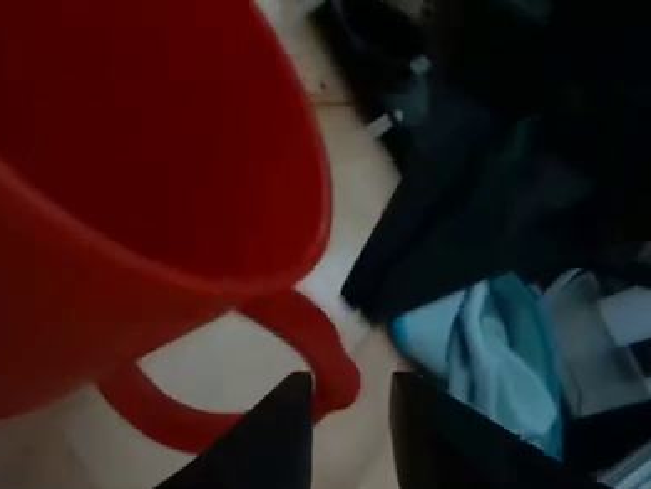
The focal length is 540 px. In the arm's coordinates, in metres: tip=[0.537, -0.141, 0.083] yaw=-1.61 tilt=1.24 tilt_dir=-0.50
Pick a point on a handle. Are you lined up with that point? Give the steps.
Handle: pixel (186, 427)
Going straight down, the gripper lands at: (109, 486)
Offset right in the picture: about 0.000 m
Offset up in the picture: about 0.009 m
Picture right, in the arm's axes = (cos(yaw), sin(yaw)) = (cos(-1.61), sin(-1.61)) = (-0.039, -0.999)
Picture up, in the arm's axes = (-sin(yaw), cos(yaw)) = (0.999, -0.039)
Move = offset right * picture right + offset up * picture up = 0.000 * (-0.039, -0.999) + 0.009 * (0.999, -0.039) = (0.009, 0.000) m
Goal = tip + move = (0.537, -0.141) + (0.009, 0.000) = (0.546, -0.141) m
Distance to move = sqrt(0.009^2 + 0.000^2) = 0.009 m
Lined up (within 0.02 m)? 0.009 < 0.02, so yes
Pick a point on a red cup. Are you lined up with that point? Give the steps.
Red cup: pixel (47, 169)
Going straight down, the gripper lands at: (109, 486)
Offset right in the picture: about -0.054 m
Offset up in the picture: about 0.069 m
Picture right, in the arm's axes = (cos(yaw), sin(yaw)) = (cos(-1.61), sin(-1.61)) = (-0.039, -0.999)
Picture up, in the arm's axes = (-sin(yaw), cos(yaw)) = (0.999, -0.039)
Move = offset right * picture right + offset up * picture up = -0.054 * (-0.039, -0.999) + 0.069 * (0.999, -0.039) = (0.071, 0.051) m
Goal = tip + move = (0.537, -0.141) + (0.071, 0.051) = (0.608, -0.090) m
Distance to move = sqrt(0.071^2 + 0.051^2) = 0.087 m
Lined up (within 0.02 m)? 0.087 >= 0.02, so no
